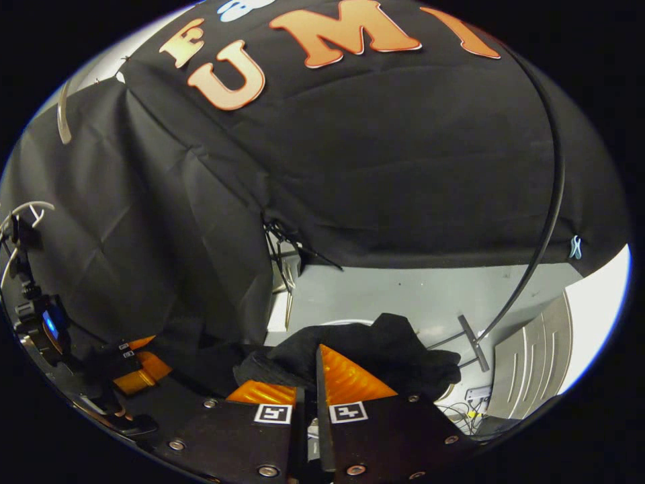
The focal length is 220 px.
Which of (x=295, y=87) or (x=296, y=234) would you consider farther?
(x=296, y=234)

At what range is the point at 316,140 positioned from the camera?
2.211 feet

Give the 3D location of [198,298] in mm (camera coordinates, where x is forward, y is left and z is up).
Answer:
(824, 561, -294)

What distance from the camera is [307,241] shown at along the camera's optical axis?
3.667 ft

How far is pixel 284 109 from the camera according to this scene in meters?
0.589

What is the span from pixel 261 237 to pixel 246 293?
340 millimetres

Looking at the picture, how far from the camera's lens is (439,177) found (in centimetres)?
65.3

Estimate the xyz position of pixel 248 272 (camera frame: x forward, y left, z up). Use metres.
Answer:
(1.058, 0.383, -0.181)

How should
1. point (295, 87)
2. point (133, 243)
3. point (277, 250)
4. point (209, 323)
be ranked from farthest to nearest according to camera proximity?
point (277, 250), point (209, 323), point (133, 243), point (295, 87)

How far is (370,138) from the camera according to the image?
62.0 centimetres

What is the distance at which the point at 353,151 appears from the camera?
680 millimetres

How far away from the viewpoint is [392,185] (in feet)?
2.467

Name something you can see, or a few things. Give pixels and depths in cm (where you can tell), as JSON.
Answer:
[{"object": "empty white hanger", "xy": [61, 114]}, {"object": "black rail pole", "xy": [558, 195]}, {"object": "grey floor", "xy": [383, 292], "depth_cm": 109.0}, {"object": "pale ribbed panel", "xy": [531, 356]}]

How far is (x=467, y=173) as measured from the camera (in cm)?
59.5

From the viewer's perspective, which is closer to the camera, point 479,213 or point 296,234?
point 479,213

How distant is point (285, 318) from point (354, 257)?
546 mm

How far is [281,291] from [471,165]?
1.195 metres

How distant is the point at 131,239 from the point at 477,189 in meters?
1.397
